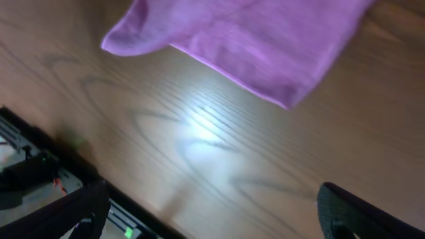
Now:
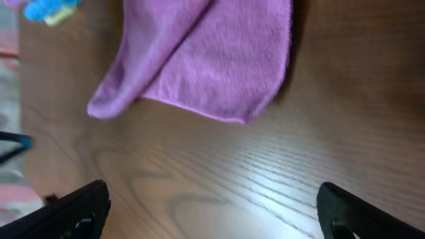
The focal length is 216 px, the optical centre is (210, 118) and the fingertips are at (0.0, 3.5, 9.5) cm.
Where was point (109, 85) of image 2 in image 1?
[130, 22]
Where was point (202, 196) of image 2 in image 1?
[217, 143]
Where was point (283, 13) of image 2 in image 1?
[338, 31]
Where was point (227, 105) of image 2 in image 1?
[262, 83]
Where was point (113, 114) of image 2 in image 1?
[134, 55]
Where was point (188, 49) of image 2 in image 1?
[238, 22]
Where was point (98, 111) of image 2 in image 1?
[115, 49]
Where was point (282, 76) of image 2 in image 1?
[319, 79]
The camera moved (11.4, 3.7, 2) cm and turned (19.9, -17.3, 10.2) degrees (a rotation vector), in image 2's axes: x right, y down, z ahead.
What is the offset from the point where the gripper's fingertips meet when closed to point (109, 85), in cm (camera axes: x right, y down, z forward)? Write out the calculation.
In image 1: (130, 22)
Lens distortion: small
Corrected for the turn = (130, 22) rotated by (-19.9, 17.3, -10.2) degrees = (195, 114)
Parallax in x = 195 - 109 = 86 px
Pixels from centre = 195 - 210 = -15 px
Depth = (focal length * move right - pixels from centre * move ahead) / parallax = (216 * 11.4 - (-15) * 2) / 86 = (2462.4 - (-30)) / 86 = 2492.4 / 86 = 29.0 cm
Right of the camera = (x - centre x) * depth / focal length = (109 - 210) * 29.0 / 216 = -13.6 cm
Down from the camera = (y - centre y) * depth / focal length = (85 - 118) * 29.0 / 216 = -4.4 cm
Offset = (right, down, depth) - fingertips = (-13.6, -4.4, 29.0) - (0.0, 3.5, 9.5) = (-13.6, -7.9, 19.5) cm
Would the fingertips close on that exact spot? no
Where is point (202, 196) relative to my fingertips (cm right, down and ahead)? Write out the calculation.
In image 1: (217, 143)
Lens distortion: small
Corrected for the turn = (217, 143) rotated by (-19.9, 17.3, -10.2) degrees = (303, 222)
Parallax in x = 303 - 202 = 101 px
Pixels from centre = 303 - 210 = 93 px
Depth = (focal length * move right - pixels from centre * move ahead) / parallax = (216 * 11.4 - 93 * 2) / 101 = (2462.4 - 186) / 101 = 2276.4 / 101 = 22.5 cm
Right of the camera = (x - centre x) * depth / focal length = (202 - 210) * 22.5 / 216 = -0.8 cm
Down from the camera = (y - centre y) * depth / focal length = (196 - 118) * 22.5 / 216 = 8.1 cm
Offset = (right, down, depth) - fingertips = (-0.8, 8.1, 22.5) - (0.0, 3.5, 9.5) = (-0.8, 4.6, 13.0) cm
Would the fingertips close on that exact spot? no
